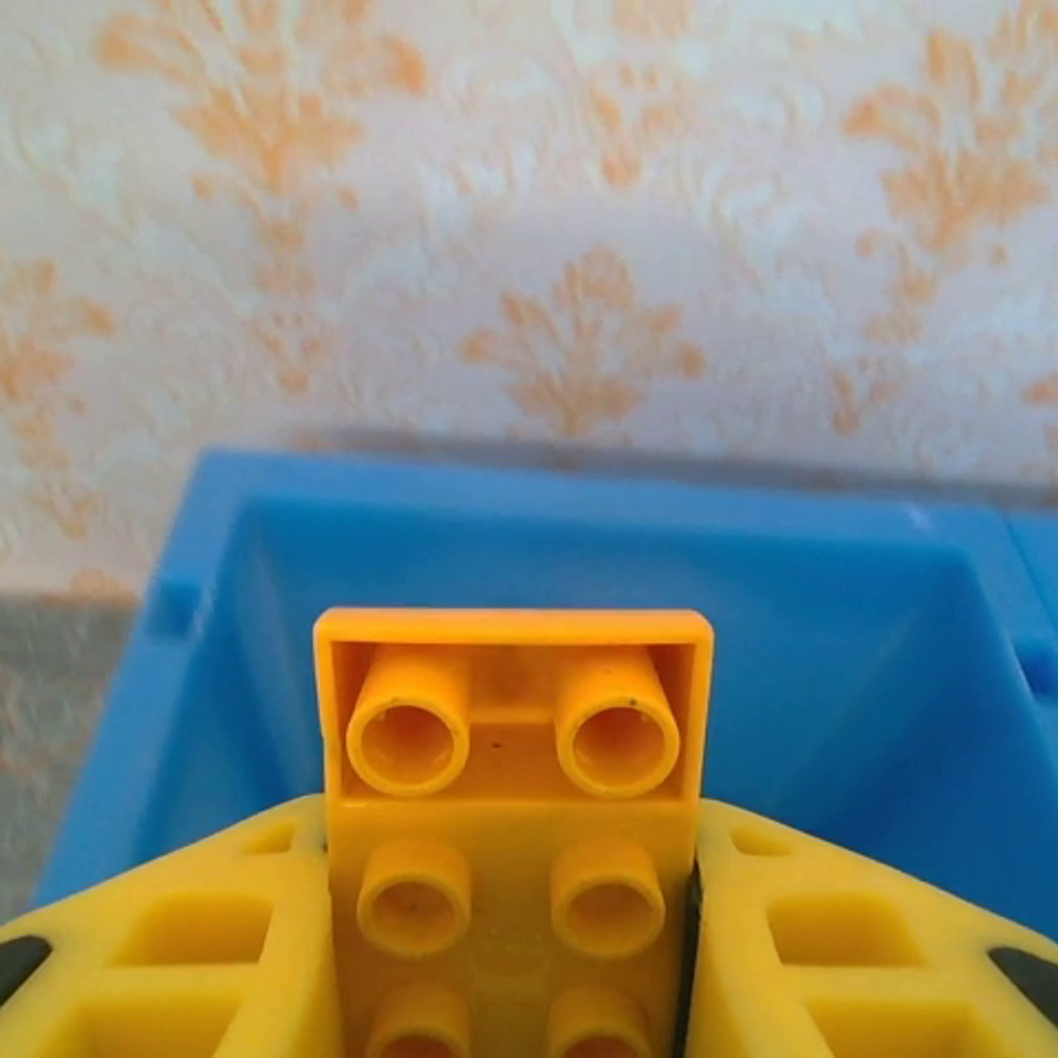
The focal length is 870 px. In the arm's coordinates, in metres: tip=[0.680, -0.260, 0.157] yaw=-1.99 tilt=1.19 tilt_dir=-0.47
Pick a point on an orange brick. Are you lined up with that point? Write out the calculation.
Orange brick: at (514, 761)
Going straight down, the gripper lands at: (513, 851)
Error right in the picture ≈ -0.003 m
Error up in the picture ≈ -0.003 m
Picture right, in the arm's axes = (cos(yaw), sin(yaw)) = (cos(-1.99), sin(-1.99)) = (-0.407, -0.913)
Picture up, in the arm's axes = (-sin(yaw), cos(yaw)) = (0.913, -0.407)
Move = error right × picture right + error up × picture up = -0.003 × (-0.407, -0.913) + (-0.003) × (0.913, -0.407) = (-0.002, 0.004) m
Goal = tip + move = (0.680, -0.260) + (-0.002, 0.004) = (0.678, -0.256) m
Distance to move = √((-0.002)² + 0.004²) = 0.004 m
Lined up (within 0.02 m)? 0.004 < 0.02, so yes
